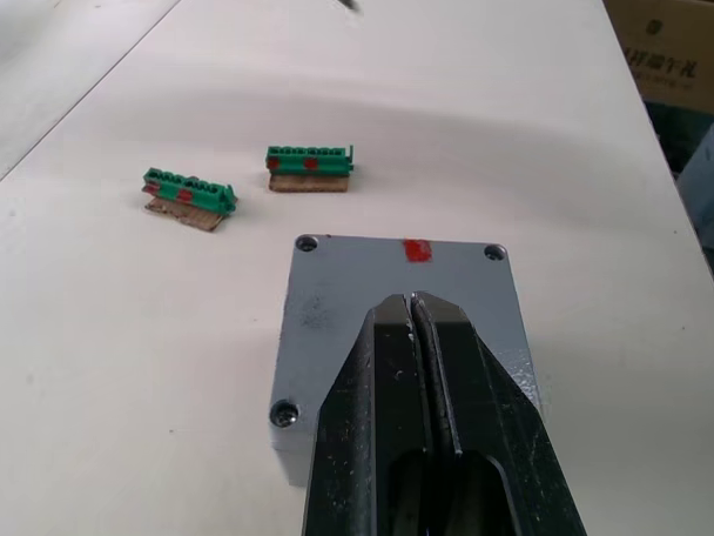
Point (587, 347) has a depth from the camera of 21 centimeters.
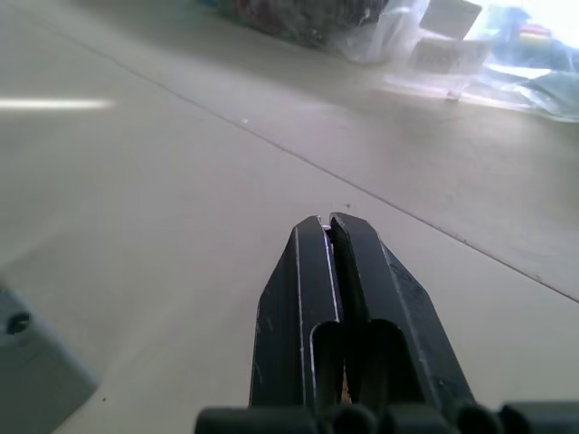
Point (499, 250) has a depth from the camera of 20 centimeters.
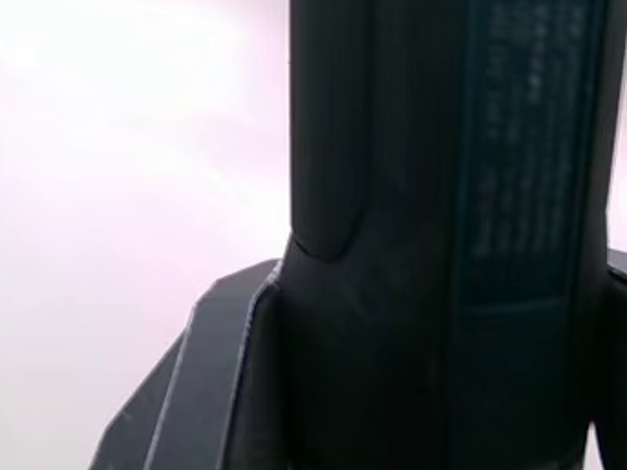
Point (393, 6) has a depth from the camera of 6 centimeters.
